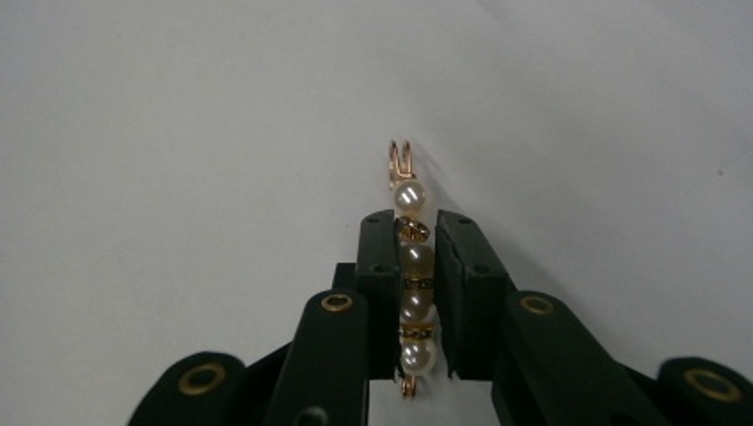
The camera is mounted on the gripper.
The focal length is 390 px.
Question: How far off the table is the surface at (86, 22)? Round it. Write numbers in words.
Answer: zero inches

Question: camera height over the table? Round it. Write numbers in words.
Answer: five inches

